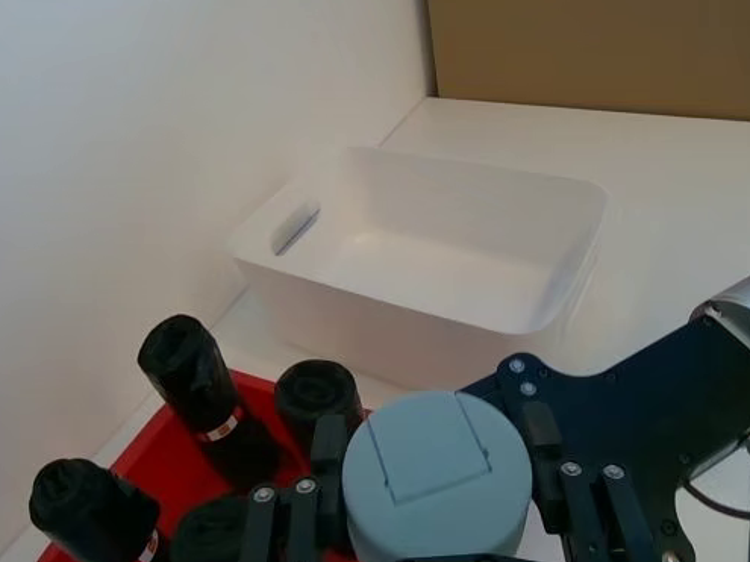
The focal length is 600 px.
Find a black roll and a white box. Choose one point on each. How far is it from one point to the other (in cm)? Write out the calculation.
Black roll: at (181, 359), depth ≈ 36.1 cm
White box: at (412, 268), depth ≈ 63.9 cm
Offset across the image ≈ 14.7 cm
Depth offset = 63.9 - 36.1 = 27.8 cm
Distance = sqrt(offset across the image^2 + depth offset^2) = sqrt(14.7^2 + 27.8^2) = 31.4 cm
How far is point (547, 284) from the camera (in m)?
0.591
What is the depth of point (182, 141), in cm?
54.6
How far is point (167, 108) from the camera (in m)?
0.524
